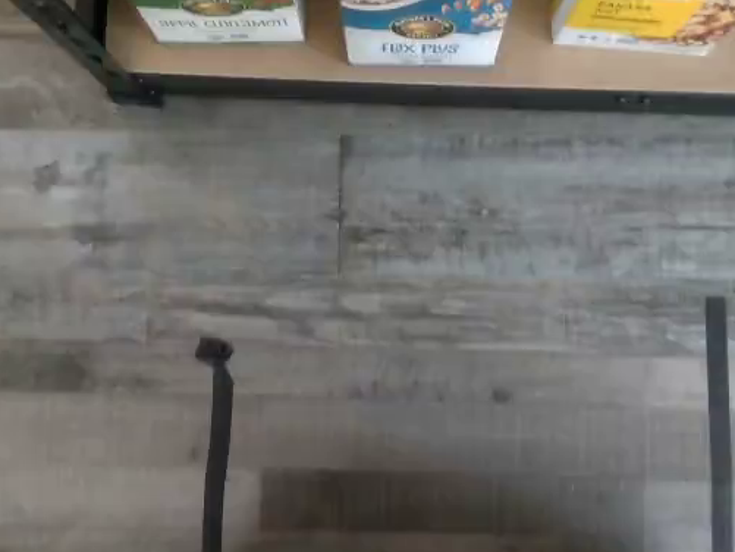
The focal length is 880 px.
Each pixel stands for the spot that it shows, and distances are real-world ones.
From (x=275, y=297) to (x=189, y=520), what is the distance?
0.22m

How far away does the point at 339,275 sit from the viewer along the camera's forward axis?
0.83 m

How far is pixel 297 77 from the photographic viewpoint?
0.77 meters

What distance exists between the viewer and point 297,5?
2.296 feet

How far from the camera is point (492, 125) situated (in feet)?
2.74

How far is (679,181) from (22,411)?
65.1 centimetres

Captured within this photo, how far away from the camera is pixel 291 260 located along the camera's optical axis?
83.4 cm

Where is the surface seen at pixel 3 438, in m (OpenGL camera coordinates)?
(-0.340, -0.152, -0.837)

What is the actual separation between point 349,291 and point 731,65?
38.8cm

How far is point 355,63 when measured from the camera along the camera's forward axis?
75.6 centimetres

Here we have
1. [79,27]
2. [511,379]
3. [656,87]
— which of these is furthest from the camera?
[511,379]

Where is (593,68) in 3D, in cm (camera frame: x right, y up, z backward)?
(19.4, 17.8, -76.2)

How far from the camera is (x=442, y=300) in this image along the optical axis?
82.4 cm

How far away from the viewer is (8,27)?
34.24 inches

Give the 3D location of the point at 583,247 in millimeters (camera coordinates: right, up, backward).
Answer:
(201, 27, -822)

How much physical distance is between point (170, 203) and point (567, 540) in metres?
0.48

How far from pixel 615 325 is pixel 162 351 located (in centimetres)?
42.4

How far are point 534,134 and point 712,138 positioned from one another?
6.47 inches

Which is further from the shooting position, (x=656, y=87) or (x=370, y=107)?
(x=370, y=107)

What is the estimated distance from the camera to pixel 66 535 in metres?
0.83

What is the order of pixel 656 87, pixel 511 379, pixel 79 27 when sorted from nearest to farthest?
pixel 79 27, pixel 656 87, pixel 511 379

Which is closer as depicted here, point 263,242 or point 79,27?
point 79,27

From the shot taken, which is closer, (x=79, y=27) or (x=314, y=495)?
(x=79, y=27)
